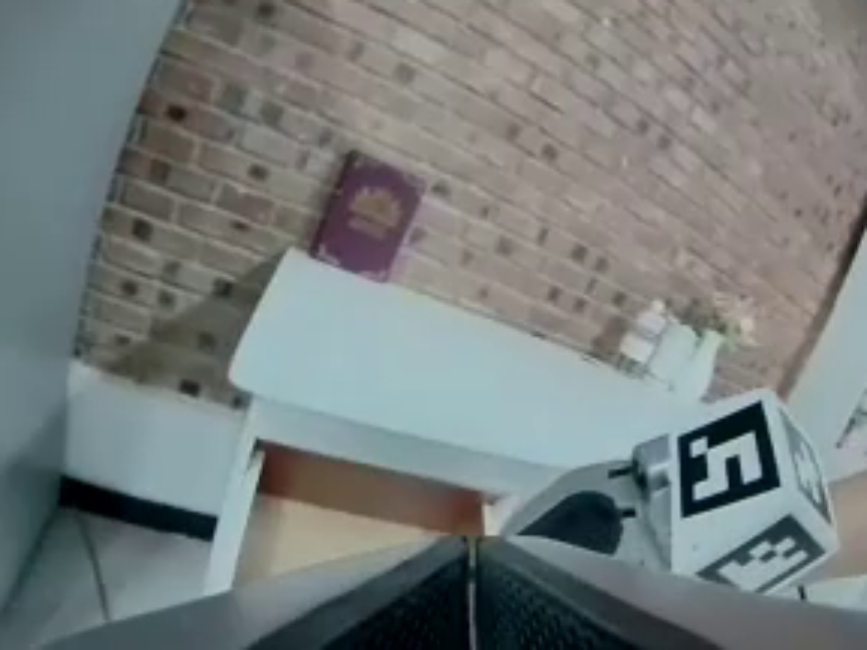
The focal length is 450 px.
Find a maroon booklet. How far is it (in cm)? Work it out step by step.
Pixel: (365, 212)
Edge pixels: (327, 200), (411, 233)
Apparent span = sqrt((411 - 327)**2 + (233 - 200)**2) = 90 px
Physical span ~ 16.9 cm
Depth = focal length * physical span / apparent span = 450 * 16.9 / 90 = 84.5 cm
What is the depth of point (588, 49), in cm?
89.2
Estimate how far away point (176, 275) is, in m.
0.790
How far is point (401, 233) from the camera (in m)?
0.859
